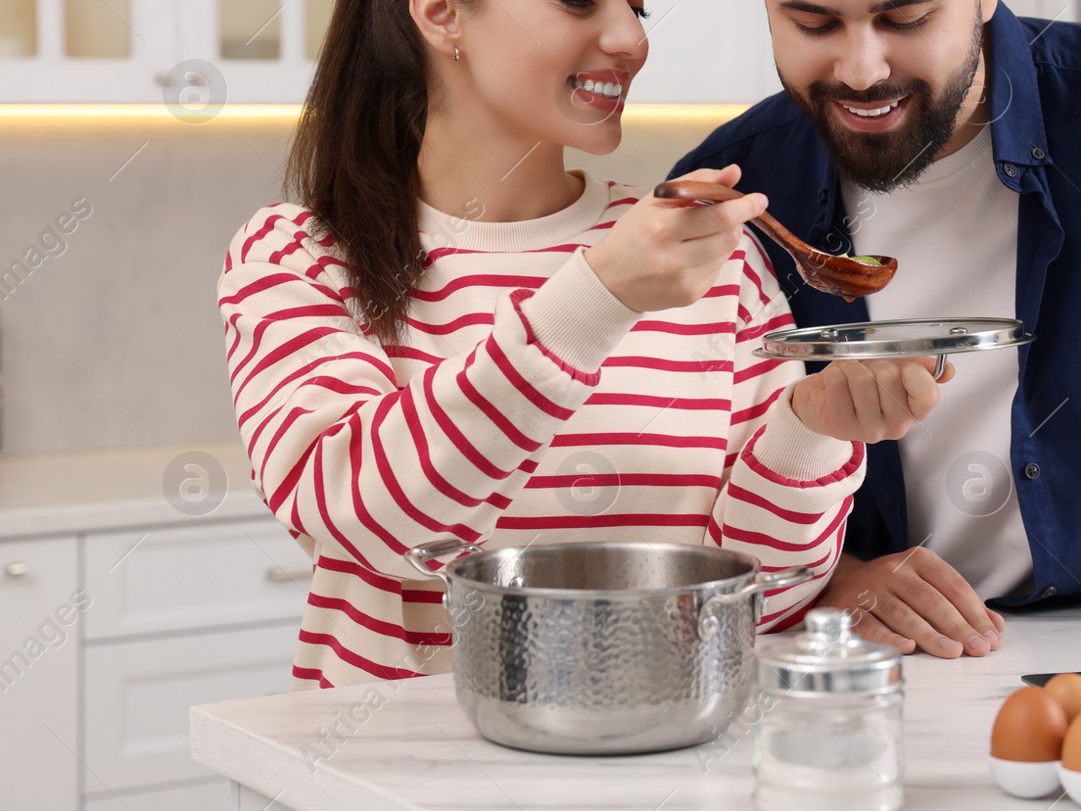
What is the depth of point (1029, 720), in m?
2.00
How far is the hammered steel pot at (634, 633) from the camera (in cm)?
205.0
